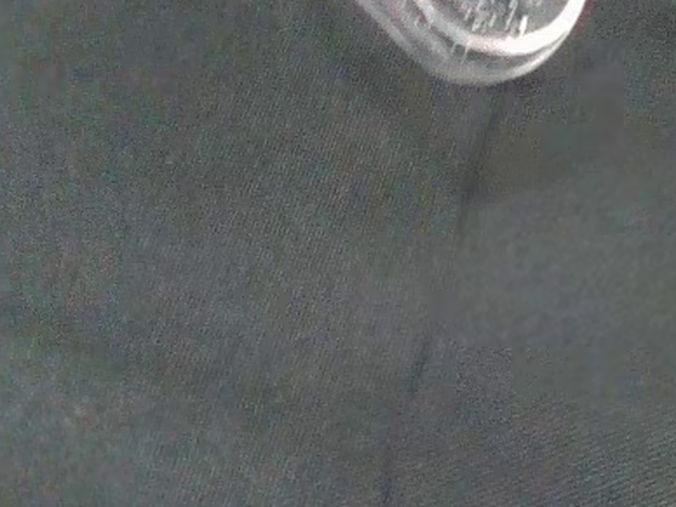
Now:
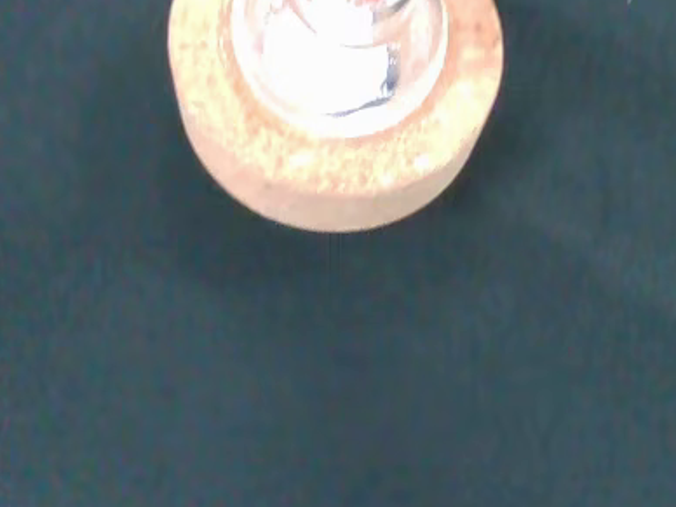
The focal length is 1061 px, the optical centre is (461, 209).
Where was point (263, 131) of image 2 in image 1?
out of view
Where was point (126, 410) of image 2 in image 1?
out of view
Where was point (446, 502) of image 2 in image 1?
out of view
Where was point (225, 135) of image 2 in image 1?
out of view
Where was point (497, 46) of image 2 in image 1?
out of view
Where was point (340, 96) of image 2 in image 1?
out of view
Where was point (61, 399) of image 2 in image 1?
out of view
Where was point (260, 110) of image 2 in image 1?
out of view
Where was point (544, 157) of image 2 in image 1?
out of view
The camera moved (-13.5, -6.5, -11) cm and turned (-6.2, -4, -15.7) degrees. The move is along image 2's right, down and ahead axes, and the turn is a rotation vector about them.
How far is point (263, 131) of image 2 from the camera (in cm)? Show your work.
Same point in image 1: out of view, so can't triangulate
Estimated depth: about 23.8 cm
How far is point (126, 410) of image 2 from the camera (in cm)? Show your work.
Same point in image 1: out of view, so can't triangulate
Estimated depth: about 24.3 cm
